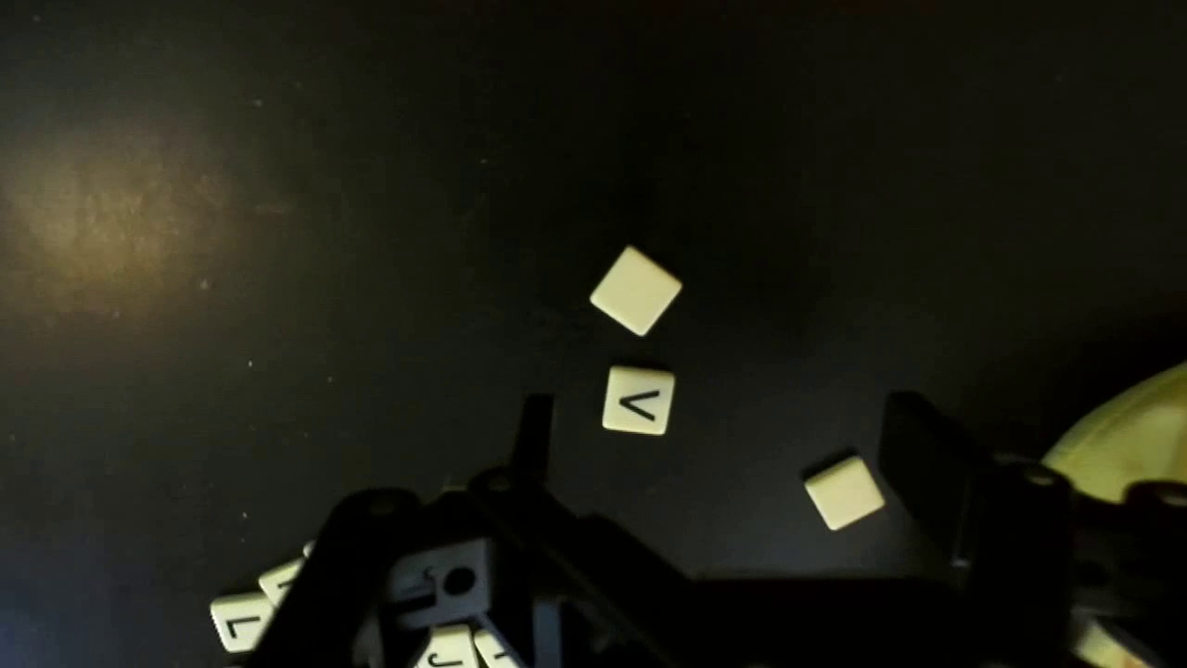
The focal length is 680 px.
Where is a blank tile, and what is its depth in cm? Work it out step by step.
Location: (636, 290)
Endpoints: (615, 319), (656, 264)
Size in the image = √((656 − 615)² + (319 − 264)²) = 69 px
Real size ≈ 1.9 cm
Distance from the camera = focal length × real size ÷ size in the image = 680 × 1.9 ÷ 69 = 18.7 cm
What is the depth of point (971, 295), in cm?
19.7
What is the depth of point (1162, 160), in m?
0.186
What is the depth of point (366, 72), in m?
0.170
